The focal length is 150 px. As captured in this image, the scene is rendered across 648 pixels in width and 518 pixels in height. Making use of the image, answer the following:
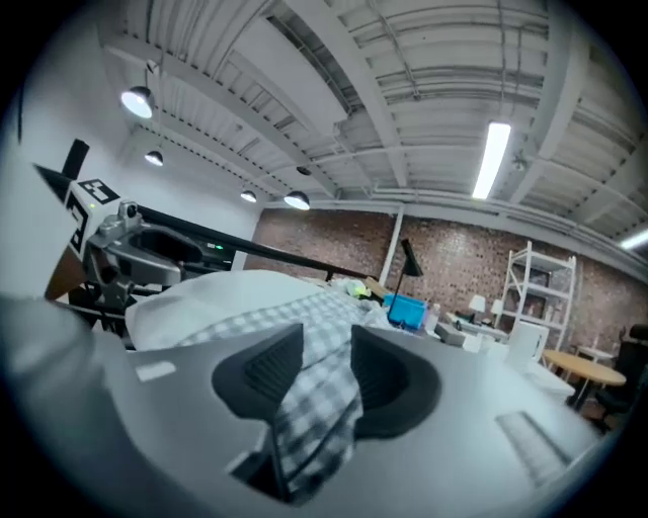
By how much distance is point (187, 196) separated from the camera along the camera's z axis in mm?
3832

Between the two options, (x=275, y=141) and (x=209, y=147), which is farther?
(x=209, y=147)

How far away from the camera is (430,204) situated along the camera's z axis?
257.6 centimetres

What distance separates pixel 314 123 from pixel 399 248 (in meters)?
2.538

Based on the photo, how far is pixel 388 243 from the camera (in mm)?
2970

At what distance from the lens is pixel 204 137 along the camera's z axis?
8.629ft

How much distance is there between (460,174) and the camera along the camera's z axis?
72.96 inches

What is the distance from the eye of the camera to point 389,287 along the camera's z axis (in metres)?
2.754

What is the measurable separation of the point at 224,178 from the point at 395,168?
556.5 centimetres

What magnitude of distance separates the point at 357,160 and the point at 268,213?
183.66 inches

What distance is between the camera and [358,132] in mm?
1942

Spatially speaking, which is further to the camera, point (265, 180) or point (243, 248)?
point (265, 180)

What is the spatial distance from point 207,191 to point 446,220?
6.784 m

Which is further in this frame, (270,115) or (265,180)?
(265,180)

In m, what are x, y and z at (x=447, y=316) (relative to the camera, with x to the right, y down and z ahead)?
(1.813, 0.961, 1.843)

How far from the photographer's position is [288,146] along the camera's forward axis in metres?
2.567

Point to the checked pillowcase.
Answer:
(319, 395)

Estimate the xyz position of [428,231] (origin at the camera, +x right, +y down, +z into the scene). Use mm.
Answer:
(1926, -397, 2544)
